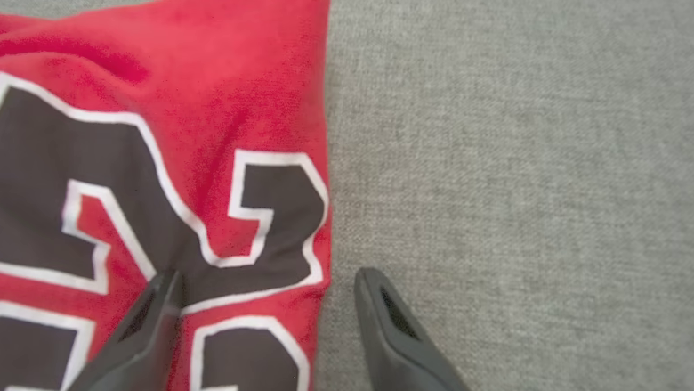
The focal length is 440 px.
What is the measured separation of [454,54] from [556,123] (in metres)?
0.038

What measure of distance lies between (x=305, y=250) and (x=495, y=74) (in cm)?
8.0

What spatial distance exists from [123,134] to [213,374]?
0.058 metres

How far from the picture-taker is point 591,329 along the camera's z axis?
97 millimetres

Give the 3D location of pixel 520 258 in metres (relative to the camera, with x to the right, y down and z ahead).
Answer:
(0.040, 0.015, 0.107)

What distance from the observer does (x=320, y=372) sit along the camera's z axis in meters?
0.092

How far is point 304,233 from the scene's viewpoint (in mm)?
106

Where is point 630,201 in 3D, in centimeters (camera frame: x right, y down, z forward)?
(6.8, 0.2, 11.6)

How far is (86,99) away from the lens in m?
0.097

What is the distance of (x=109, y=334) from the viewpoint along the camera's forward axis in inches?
3.33

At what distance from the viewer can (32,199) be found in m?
0.086

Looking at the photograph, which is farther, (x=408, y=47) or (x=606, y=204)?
(x=408, y=47)

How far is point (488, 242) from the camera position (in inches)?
4.32

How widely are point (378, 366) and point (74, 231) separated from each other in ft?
0.238

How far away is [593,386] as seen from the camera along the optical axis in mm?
91

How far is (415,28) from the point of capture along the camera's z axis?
0.156 metres

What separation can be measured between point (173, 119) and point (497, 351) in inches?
3.46

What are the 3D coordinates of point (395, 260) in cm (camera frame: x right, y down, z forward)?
(1.1, 1.6, 10.7)

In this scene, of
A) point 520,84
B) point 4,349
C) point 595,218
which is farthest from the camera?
point 520,84

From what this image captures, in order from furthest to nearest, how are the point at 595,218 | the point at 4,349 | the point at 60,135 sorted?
the point at 595,218 → the point at 60,135 → the point at 4,349

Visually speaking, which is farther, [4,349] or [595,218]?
[595,218]

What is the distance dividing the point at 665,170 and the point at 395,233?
69 millimetres
